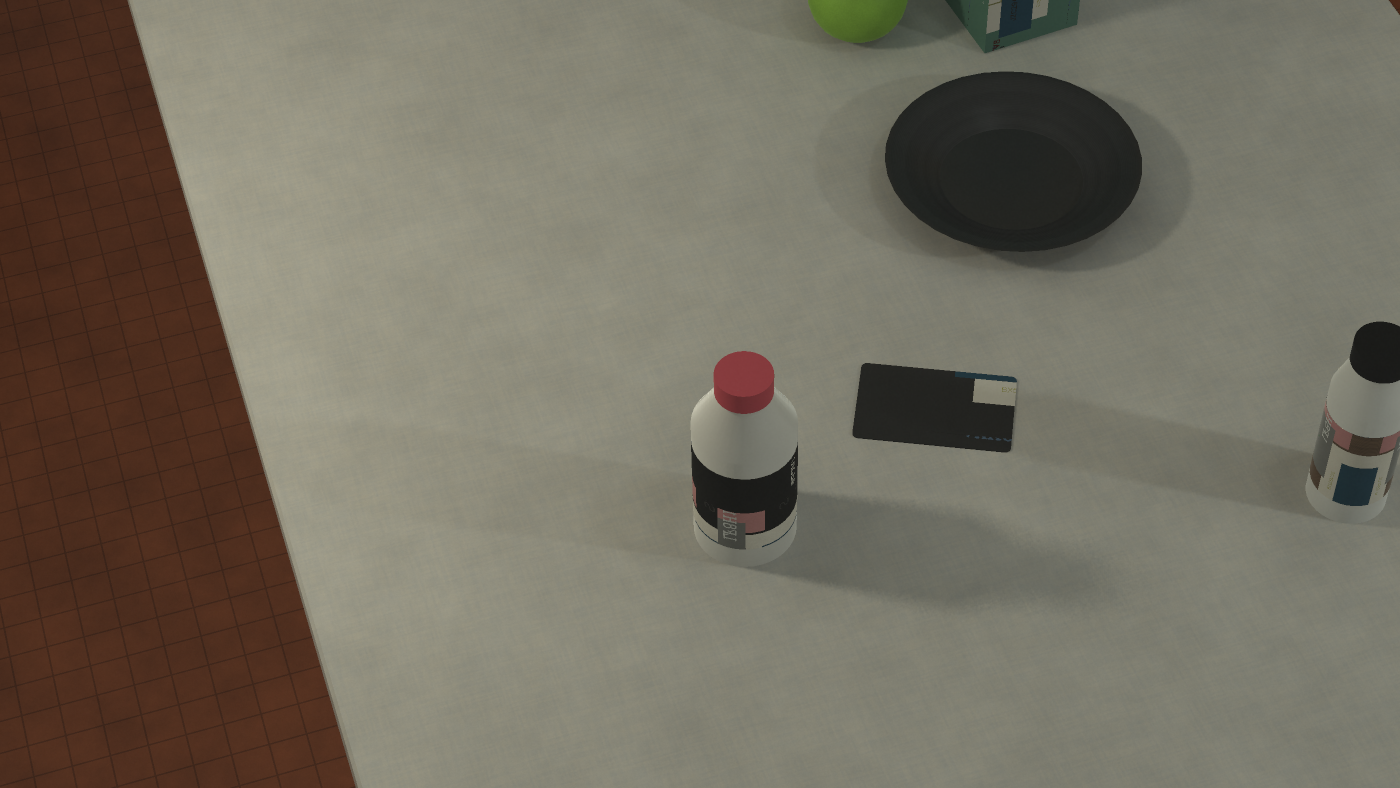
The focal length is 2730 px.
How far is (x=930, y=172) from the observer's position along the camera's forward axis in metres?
1.60

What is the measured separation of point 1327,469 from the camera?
1.41 m

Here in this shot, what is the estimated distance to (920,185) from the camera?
5.208 feet

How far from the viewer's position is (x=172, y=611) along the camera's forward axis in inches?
96.64

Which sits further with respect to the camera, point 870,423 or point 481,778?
point 870,423

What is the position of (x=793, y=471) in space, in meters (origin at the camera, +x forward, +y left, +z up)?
(1.389, -0.048, -0.039)

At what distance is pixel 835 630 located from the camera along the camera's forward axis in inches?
54.97

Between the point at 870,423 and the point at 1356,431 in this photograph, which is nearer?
the point at 1356,431

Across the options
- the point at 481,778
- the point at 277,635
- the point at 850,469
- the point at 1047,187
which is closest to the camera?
the point at 481,778

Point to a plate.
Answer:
(1013, 161)

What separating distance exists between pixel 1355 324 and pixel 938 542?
28.4 centimetres

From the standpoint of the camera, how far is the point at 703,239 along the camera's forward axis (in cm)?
157.8

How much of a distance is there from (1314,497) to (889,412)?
0.757 ft

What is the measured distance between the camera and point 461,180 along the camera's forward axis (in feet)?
5.29

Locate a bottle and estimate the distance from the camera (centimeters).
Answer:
[744, 464], 135.9 centimeters

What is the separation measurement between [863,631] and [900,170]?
12.53 inches

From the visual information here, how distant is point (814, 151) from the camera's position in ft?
5.33

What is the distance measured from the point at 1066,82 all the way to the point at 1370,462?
34.5cm

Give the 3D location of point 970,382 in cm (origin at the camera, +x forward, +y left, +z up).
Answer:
(150.2, -14.9, 0.6)
